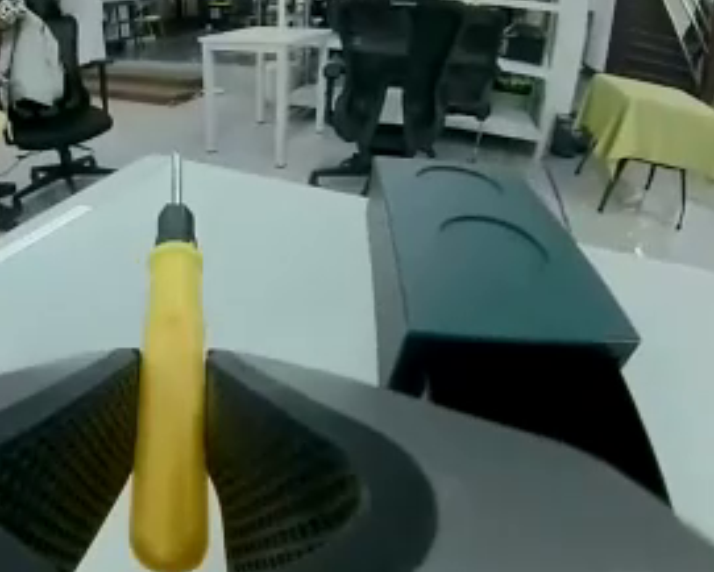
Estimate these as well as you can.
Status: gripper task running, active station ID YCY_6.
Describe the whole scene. A gripper holds a screwdriver upright over a white tabletop, next to a box with an open, dark front. Behind it is a room with office chairs, a white table, shelves and a table covered with a cloth.
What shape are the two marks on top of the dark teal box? They are curved arcs.
Find the depth of the surface at column 106, row 101. A rough figure will do. About 161 cm
Which one's further back, the surface at column 544, row 88 or the surface at column 301, row 43? The surface at column 544, row 88
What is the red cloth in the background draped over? The cloth is actually yellow-green, and it is draped over a table with thin dark legs.
With the surface at column 285, row 330 as zero, what's the depth of the surface at column 117, row 204? A rough figure will do. About 8 cm
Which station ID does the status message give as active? The active station ID is YCY_6.
